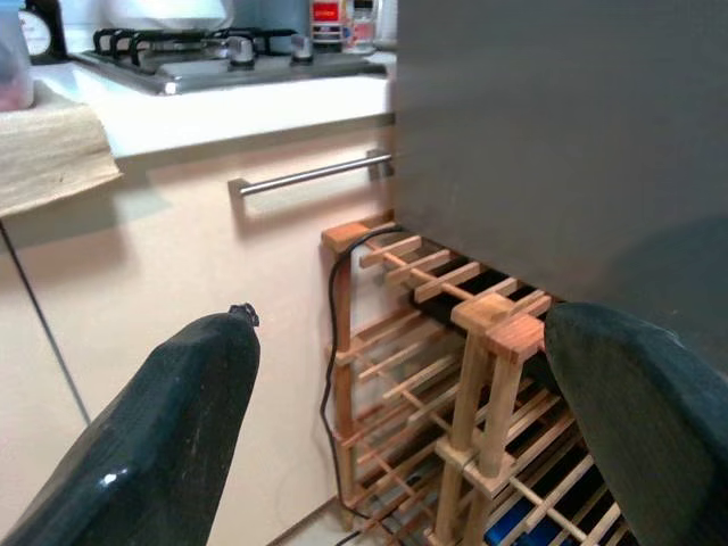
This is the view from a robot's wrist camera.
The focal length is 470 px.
**Question:** Which is closest to the camera between point (540, 506) and the beige cloth at (52, 152)?
**Answer:** That would be the beige cloth at (52, 152).

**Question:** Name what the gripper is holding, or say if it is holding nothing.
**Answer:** Nothing

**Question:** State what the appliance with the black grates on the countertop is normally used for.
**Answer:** Cooking food

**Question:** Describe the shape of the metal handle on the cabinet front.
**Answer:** A long, straight, thin bar

